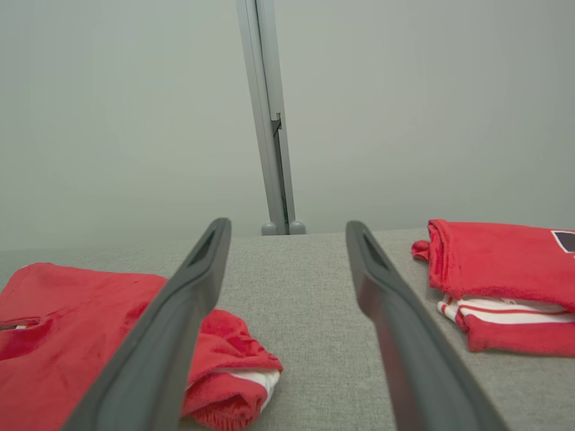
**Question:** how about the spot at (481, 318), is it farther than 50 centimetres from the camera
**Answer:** No

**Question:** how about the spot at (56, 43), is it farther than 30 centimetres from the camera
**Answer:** Yes

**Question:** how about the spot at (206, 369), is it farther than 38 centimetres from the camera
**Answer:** No

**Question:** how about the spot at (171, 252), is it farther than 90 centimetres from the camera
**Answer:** No

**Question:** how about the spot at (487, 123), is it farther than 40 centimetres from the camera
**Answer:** Yes

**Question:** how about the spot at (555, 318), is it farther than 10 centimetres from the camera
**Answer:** Yes

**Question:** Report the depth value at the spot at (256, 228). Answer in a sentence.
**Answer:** That's 74 centimetres.

